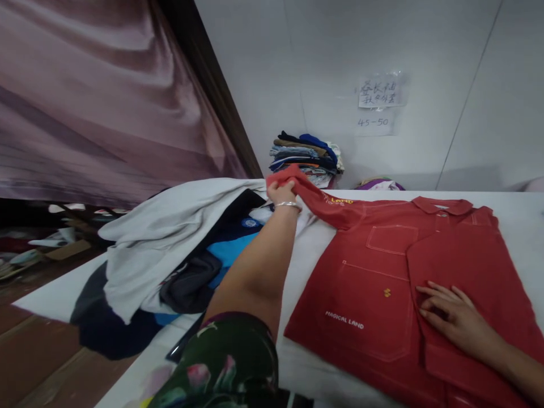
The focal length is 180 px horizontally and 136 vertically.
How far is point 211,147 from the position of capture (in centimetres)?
183.3

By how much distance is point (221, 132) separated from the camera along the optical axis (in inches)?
74.45

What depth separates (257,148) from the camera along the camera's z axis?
150.1 centimetres

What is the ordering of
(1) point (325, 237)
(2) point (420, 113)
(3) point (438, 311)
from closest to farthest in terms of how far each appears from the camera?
1. (3) point (438, 311)
2. (1) point (325, 237)
3. (2) point (420, 113)

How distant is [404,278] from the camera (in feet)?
1.127

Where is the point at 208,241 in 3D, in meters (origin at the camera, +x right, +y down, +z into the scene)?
(-0.160, 0.134, 0.544)

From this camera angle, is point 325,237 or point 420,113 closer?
point 325,237

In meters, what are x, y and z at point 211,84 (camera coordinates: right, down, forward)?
(-0.480, -1.347, 1.734)

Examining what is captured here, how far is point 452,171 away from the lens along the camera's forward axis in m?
1.016

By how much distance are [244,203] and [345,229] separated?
1.198 ft

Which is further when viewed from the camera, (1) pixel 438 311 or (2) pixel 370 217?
(2) pixel 370 217

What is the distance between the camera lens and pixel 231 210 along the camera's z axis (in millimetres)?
606

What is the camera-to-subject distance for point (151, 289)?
0.476 metres

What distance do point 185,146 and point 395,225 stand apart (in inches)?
58.16

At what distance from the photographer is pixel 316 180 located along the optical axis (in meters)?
1.141

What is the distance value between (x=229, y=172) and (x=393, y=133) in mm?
1588

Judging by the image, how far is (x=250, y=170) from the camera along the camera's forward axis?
2.223 meters

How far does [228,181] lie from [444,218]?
30.61 inches

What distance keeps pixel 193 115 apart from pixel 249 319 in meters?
1.686

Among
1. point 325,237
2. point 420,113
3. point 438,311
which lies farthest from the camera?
point 420,113

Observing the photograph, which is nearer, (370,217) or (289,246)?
(289,246)

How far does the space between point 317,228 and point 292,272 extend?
223 millimetres

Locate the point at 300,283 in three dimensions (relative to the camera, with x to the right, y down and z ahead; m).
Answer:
(0.069, 0.258, 0.431)
